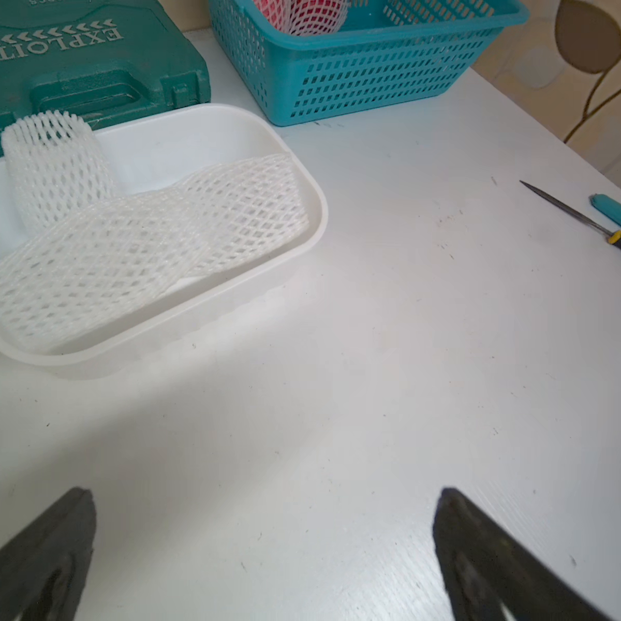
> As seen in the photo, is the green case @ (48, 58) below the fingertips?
No.
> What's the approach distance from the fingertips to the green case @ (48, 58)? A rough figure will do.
0.32 metres.
